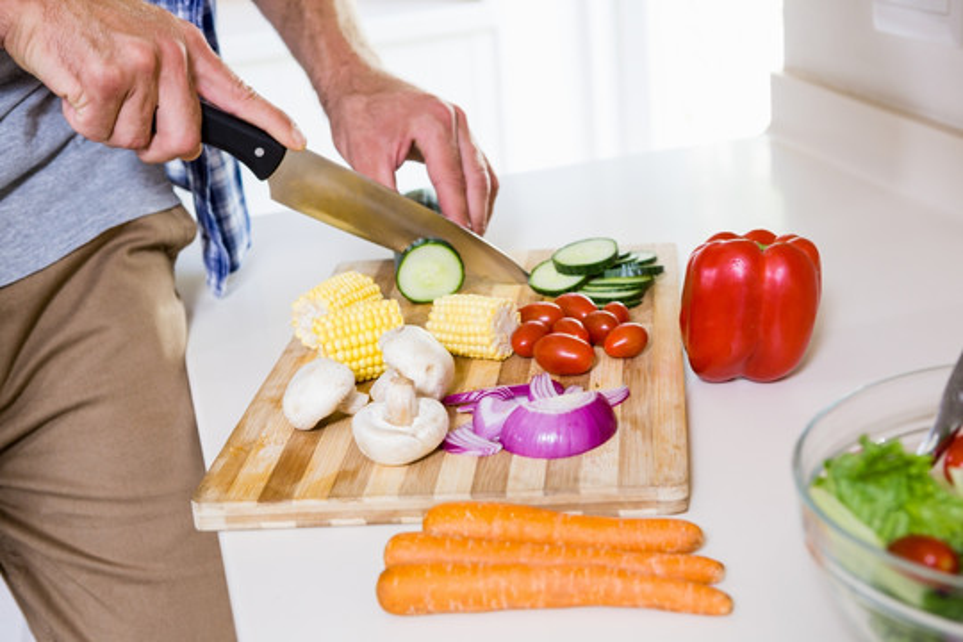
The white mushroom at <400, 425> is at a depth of 98.1 cm.
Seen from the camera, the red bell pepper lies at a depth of 104.1 cm.
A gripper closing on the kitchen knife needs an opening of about 4.0 cm.
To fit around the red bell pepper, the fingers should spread 8.6 cm.
